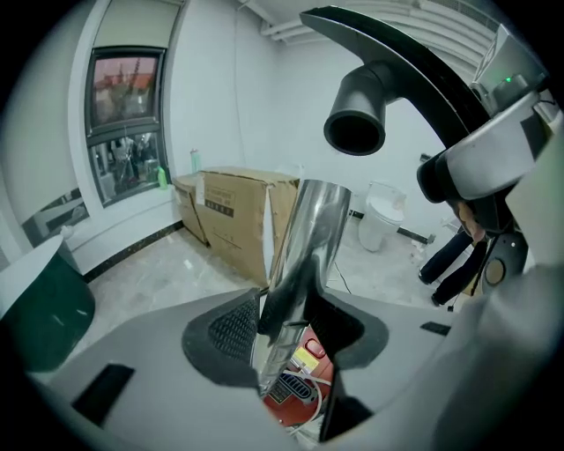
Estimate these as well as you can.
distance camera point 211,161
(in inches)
It's roughly 49.9 inches from the lens.
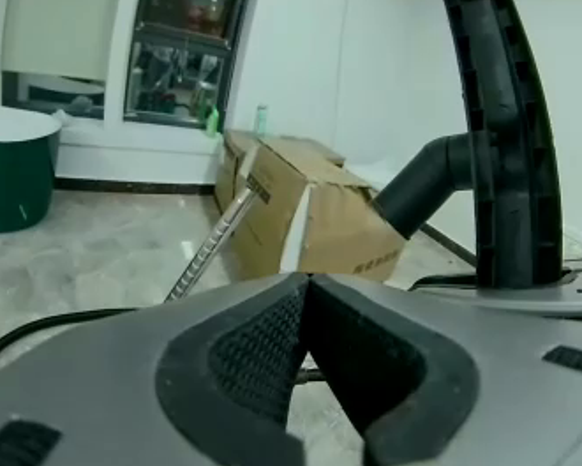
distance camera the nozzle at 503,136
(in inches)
It's roughly 4.7 inches from the lens.
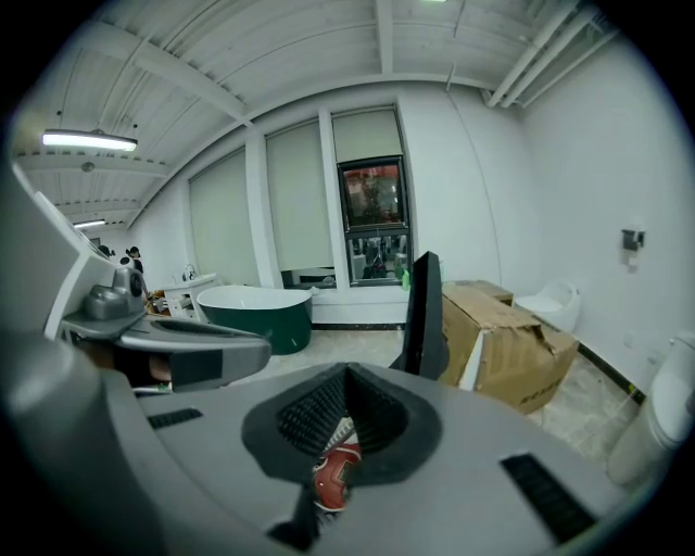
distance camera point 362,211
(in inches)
It's roughly 69.5 inches from the lens.
